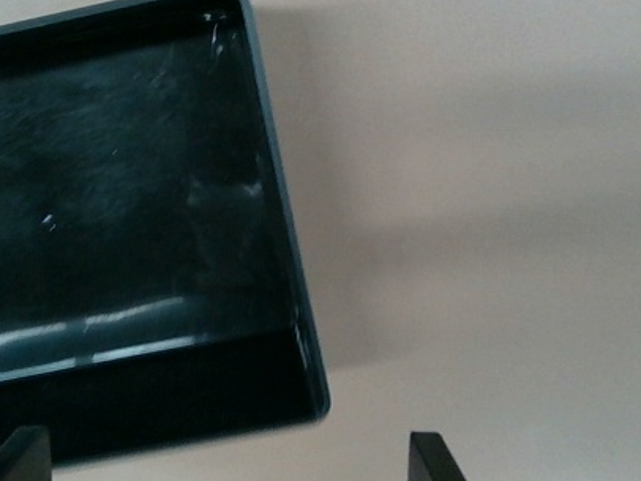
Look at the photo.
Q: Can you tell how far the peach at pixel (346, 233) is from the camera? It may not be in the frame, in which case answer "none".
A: none
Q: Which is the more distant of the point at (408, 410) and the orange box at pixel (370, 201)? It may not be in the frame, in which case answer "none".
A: none
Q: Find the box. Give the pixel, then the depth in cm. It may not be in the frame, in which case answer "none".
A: (106, 223), 39.0 centimeters
